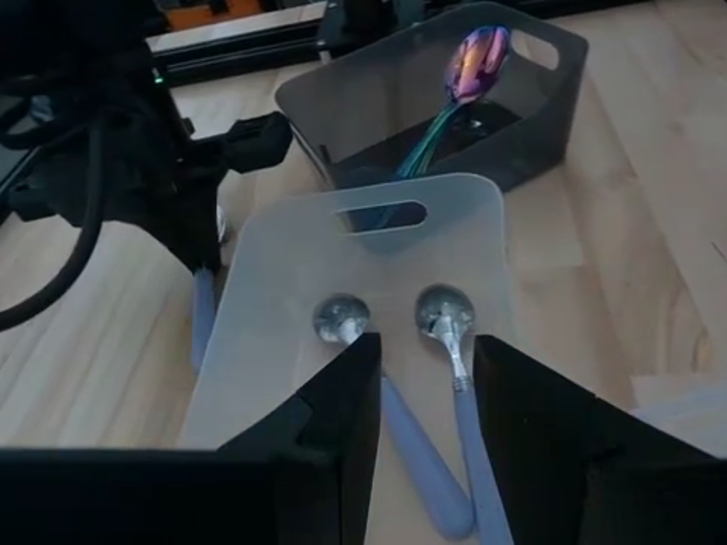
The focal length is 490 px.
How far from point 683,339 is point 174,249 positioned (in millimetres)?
312

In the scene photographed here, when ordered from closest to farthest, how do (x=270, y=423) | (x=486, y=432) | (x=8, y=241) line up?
(x=270, y=423) → (x=486, y=432) → (x=8, y=241)

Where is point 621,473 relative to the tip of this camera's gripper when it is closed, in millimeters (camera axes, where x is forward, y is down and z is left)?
(-57, 2, -12)

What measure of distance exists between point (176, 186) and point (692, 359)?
30.4cm

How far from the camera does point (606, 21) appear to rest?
485 mm

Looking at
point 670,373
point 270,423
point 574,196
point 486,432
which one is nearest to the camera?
point 270,423

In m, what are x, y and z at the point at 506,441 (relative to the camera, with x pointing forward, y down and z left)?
(0.084, 0.030, -0.025)

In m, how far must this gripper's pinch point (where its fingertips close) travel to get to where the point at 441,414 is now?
0.158

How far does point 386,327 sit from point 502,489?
0.697 feet

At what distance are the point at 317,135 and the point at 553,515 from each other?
15.15 inches

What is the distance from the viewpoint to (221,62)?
1.947ft

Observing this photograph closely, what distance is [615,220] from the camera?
314 millimetres

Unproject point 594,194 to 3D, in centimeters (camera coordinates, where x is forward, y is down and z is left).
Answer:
(33.4, -5.4, -16.1)

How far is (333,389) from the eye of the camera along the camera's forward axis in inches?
3.02

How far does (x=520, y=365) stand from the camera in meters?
0.086

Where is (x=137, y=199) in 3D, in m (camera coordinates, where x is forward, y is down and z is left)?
(0.292, -0.043, 0.132)

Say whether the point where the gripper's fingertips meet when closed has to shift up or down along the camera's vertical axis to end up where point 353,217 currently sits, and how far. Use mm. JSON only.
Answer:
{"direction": "up", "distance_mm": 52}

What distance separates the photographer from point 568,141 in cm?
37.6

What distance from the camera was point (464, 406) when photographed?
252 mm

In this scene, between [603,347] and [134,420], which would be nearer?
[603,347]

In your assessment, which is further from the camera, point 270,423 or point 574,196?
point 574,196

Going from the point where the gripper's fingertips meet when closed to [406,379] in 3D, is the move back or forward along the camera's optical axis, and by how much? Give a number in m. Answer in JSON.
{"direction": "forward", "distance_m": 0.165}

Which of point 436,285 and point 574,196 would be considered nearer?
point 436,285

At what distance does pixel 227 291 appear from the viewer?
0.264 meters

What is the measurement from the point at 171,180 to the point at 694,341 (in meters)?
0.307

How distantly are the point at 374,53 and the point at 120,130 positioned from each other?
221 mm

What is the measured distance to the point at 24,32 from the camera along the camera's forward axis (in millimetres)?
244
